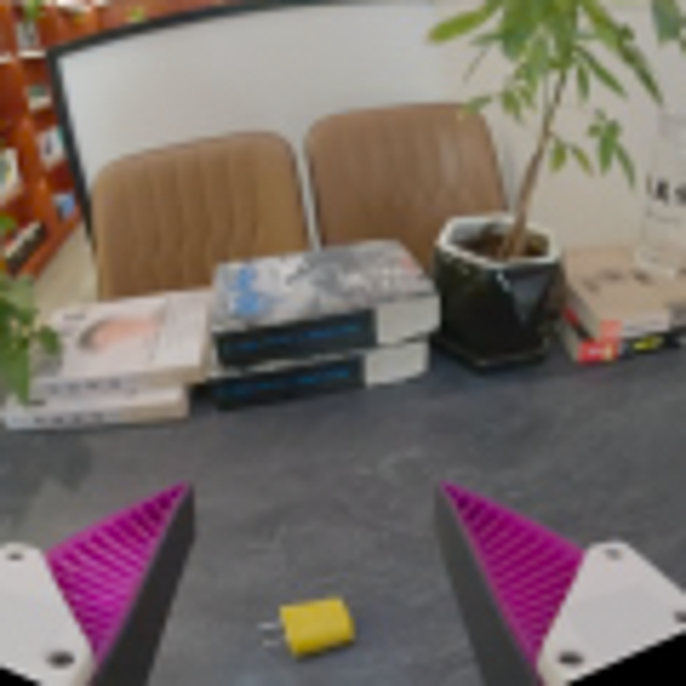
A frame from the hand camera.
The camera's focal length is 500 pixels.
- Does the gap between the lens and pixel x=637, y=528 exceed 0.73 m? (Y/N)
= N
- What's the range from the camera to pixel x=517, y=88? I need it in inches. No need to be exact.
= 16
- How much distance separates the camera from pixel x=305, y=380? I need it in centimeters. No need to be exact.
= 46
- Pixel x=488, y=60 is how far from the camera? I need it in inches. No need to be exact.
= 41
